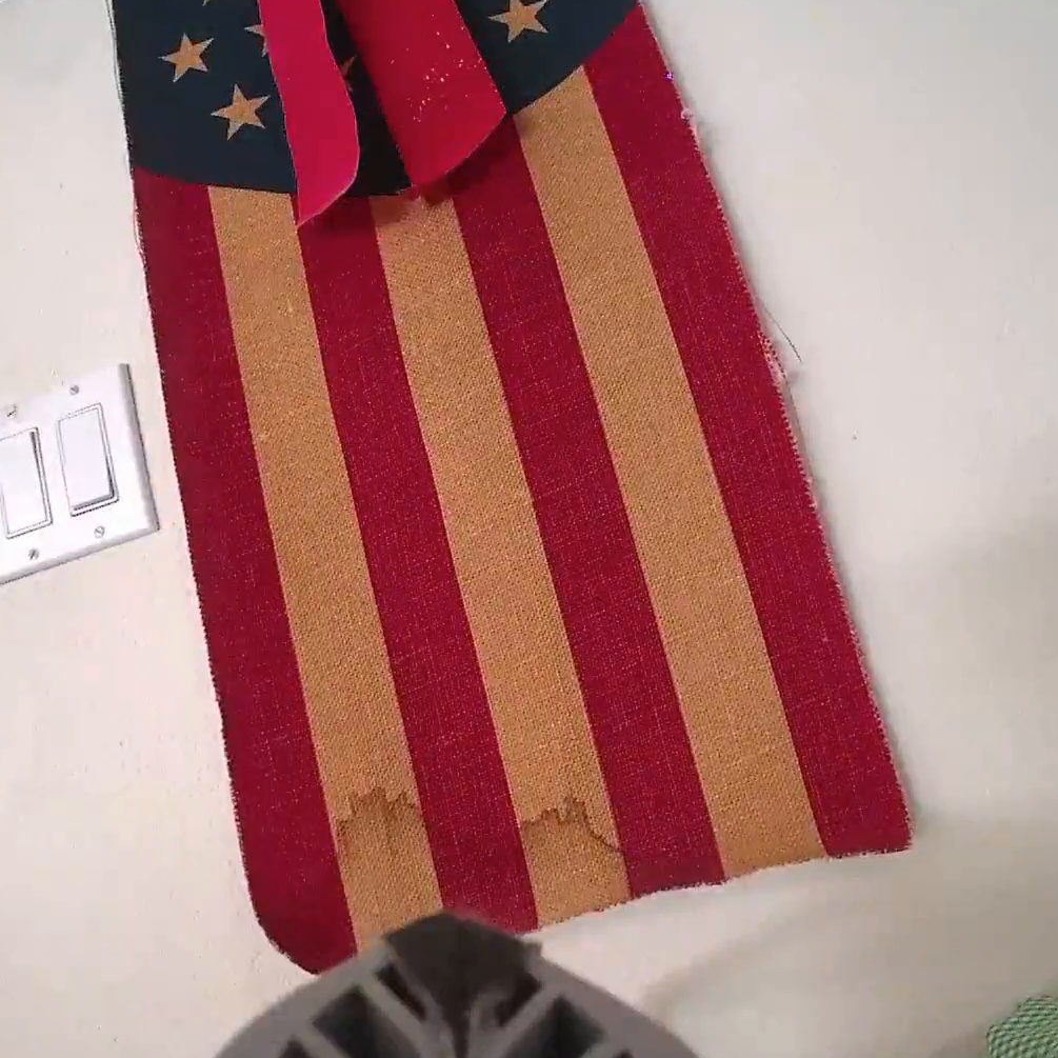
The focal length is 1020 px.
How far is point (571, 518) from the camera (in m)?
0.56
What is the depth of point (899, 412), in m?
0.54
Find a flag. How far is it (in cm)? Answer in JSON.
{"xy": [541, 669], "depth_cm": 55.1}
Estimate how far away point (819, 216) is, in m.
0.56
